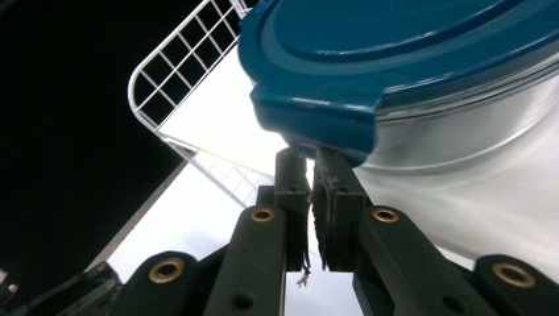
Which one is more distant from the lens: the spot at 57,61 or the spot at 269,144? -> the spot at 57,61
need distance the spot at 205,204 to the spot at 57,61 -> 66.3 cm
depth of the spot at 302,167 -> 9.2 cm
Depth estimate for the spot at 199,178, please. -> 51.9 cm
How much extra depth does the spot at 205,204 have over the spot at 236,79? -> 20.3 cm
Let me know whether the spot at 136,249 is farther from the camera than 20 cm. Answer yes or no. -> yes
